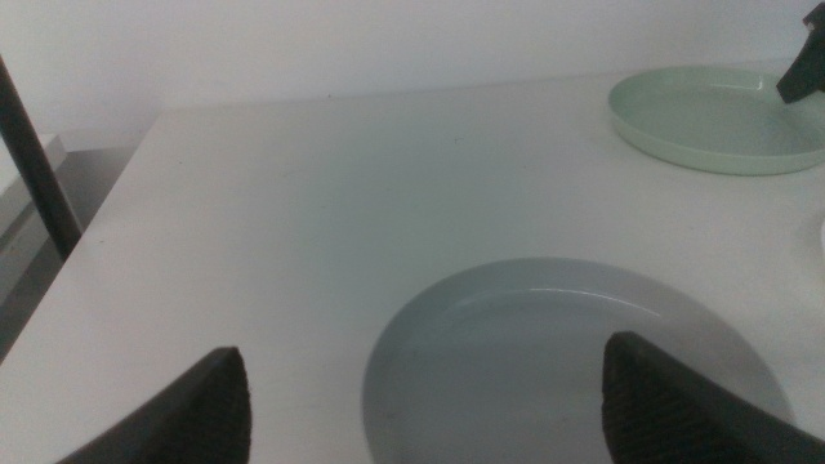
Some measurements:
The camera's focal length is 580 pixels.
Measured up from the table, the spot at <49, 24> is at 0.10 m.
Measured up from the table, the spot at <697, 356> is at 0.00 m.
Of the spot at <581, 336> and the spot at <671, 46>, the spot at <671, 46> is higher.
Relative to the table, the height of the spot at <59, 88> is 0.04 m.
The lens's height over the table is 0.23 m.
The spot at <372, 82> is 0.02 m above the table.
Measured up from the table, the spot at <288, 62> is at 0.04 m.
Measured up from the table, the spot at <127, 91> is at 0.03 m.
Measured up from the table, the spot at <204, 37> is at 0.07 m.
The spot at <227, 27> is 0.08 m above the table.
